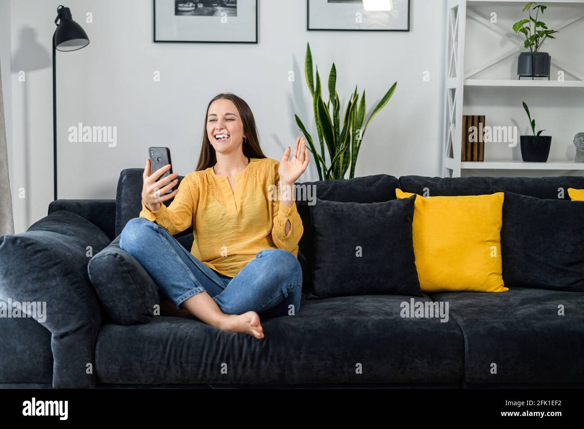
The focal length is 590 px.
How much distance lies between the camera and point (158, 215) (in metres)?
2.03

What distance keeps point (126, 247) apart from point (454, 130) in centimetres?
199

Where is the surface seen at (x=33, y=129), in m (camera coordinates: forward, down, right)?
(3.29, -0.47, -1.44)

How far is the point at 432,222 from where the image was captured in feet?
7.59

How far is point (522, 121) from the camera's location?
3.41 m

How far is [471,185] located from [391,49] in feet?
3.84

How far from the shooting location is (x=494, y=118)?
340 cm

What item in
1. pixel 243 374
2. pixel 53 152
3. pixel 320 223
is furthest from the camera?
pixel 53 152

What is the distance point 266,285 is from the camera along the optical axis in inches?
71.9

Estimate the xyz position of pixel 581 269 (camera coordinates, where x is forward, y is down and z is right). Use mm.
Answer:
(2305, 215, 1132)

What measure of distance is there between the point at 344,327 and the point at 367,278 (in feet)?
1.26

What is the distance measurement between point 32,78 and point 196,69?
0.90 m

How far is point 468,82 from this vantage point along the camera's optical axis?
10.3ft

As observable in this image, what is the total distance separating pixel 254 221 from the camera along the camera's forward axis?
218 centimetres

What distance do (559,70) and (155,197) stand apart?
2.54m

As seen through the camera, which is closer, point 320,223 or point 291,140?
point 320,223

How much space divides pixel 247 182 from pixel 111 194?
56.6 inches

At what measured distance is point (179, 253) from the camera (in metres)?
1.97

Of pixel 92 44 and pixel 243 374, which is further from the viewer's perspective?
pixel 92 44

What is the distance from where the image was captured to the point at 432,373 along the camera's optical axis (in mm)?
1839

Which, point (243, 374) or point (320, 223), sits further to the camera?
point (320, 223)

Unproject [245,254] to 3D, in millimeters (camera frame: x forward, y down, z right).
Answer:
(2139, 144, -170)

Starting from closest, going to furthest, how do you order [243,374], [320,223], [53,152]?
[243,374]
[320,223]
[53,152]
